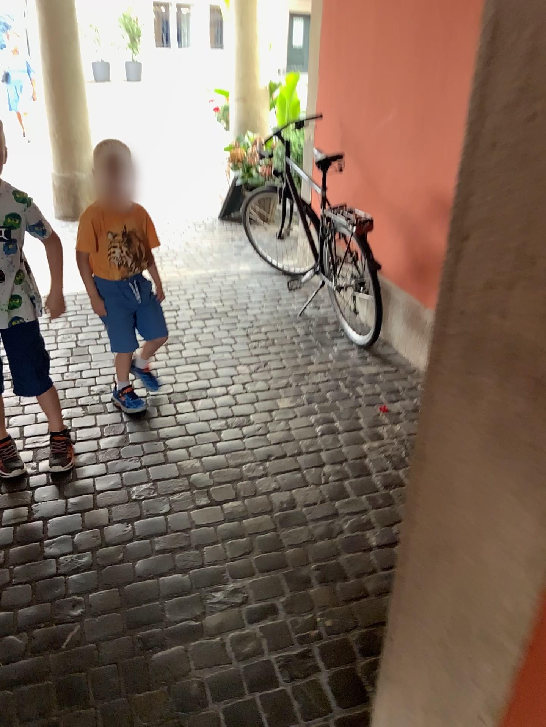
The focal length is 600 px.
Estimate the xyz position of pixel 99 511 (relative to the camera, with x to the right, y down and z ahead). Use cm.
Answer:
(-61, 55, 213)

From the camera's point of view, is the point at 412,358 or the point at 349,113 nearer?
the point at 412,358

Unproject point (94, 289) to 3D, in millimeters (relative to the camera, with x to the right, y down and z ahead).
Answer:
(-737, -273, 2498)

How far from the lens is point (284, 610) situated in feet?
5.88

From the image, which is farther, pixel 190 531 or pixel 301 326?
pixel 301 326

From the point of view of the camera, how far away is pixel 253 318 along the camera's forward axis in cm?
372

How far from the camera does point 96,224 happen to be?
2.36m

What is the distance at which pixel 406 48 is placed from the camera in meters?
2.95

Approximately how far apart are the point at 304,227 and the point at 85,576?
2.40 m

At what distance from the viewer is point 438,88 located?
2.77 m

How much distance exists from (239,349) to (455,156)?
4.81ft

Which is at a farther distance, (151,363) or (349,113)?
(349,113)

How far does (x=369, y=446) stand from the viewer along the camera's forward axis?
2.55m

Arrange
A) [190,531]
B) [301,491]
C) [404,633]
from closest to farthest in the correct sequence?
[404,633]
[190,531]
[301,491]

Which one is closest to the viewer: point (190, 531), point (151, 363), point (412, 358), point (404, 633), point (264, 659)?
point (404, 633)

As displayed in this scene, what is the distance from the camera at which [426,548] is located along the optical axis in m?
0.67

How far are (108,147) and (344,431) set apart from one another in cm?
149

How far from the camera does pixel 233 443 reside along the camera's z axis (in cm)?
254

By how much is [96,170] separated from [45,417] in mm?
980

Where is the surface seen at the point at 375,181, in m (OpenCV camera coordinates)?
(0.58, -0.98, 3.40)

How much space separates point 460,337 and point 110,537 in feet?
5.72

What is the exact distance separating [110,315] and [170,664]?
141 centimetres

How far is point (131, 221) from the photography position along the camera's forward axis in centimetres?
242
